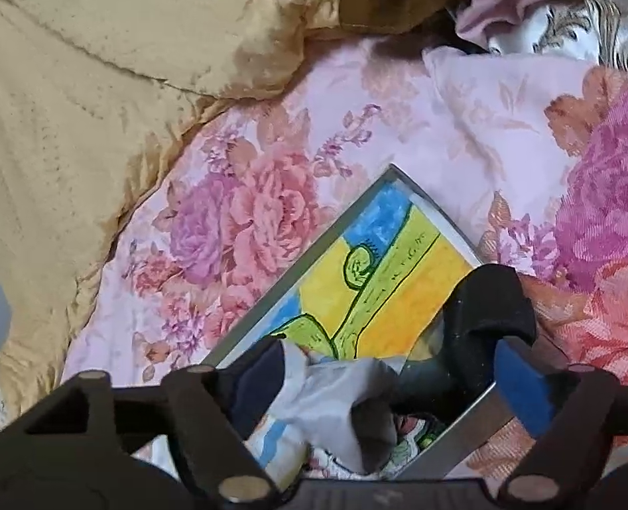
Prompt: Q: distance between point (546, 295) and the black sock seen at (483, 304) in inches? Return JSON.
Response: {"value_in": 2.2}

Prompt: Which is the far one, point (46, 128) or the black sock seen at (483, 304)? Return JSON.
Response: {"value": "point (46, 128)"}

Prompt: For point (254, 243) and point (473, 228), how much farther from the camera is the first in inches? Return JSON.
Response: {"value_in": 9.2}

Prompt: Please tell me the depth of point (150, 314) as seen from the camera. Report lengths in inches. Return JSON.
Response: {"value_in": 24.0}

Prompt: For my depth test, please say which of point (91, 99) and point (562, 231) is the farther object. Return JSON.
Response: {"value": "point (91, 99)"}

